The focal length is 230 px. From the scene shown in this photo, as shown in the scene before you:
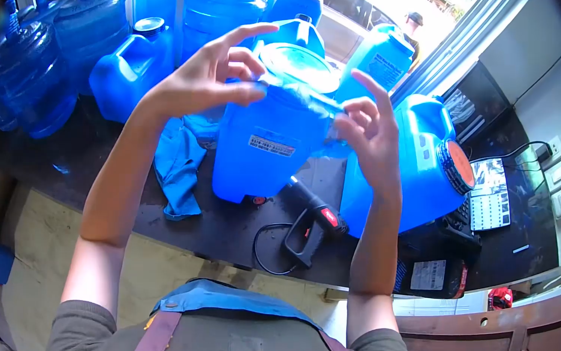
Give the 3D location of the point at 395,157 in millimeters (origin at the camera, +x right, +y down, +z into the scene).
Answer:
(139, -24, 253)

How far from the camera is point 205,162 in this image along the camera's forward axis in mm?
637

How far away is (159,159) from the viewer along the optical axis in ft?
1.922

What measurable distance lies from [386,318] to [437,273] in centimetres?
50.2

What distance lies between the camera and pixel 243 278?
4.329 feet

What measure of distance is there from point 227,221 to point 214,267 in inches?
34.09

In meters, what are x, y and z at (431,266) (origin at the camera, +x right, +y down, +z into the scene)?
(0.533, 0.292, 0.631)

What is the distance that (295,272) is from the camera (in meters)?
0.582

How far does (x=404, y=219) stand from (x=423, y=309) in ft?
4.437

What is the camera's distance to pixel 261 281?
4.467ft

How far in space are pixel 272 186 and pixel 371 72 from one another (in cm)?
61.3

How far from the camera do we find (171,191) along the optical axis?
559 millimetres

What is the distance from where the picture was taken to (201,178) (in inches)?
24.38

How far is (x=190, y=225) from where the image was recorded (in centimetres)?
55.1

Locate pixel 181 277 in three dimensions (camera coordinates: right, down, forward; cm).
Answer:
(-60.8, 62.6, 123.5)

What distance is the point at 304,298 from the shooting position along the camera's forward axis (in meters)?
1.392
